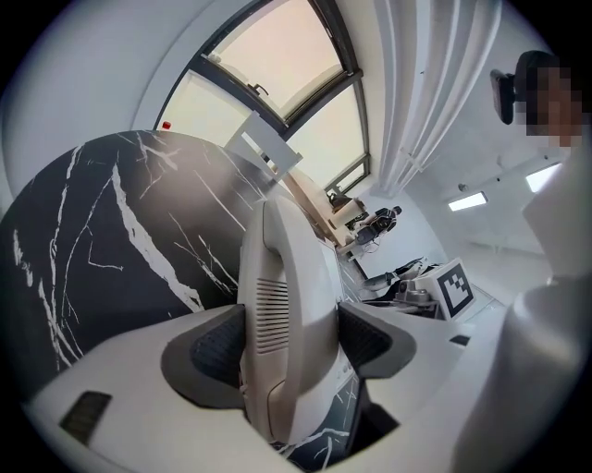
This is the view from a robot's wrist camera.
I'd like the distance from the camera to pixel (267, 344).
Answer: Relative to the camera, pixel (267, 344) sits at a depth of 7.9 cm.
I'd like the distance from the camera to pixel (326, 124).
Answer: Relative to the camera, pixel (326, 124) sits at a depth of 123.5 cm.
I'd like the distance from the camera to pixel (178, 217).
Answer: Relative to the camera, pixel (178, 217) sits at a depth of 14.9 cm.
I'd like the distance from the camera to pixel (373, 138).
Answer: Relative to the camera, pixel (373, 138) sits at a depth of 159.6 cm.
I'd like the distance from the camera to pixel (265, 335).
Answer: Relative to the camera, pixel (265, 335) sits at a depth of 8.1 cm.
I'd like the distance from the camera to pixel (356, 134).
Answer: Relative to the camera, pixel (356, 134) sits at a depth of 161.1 cm.
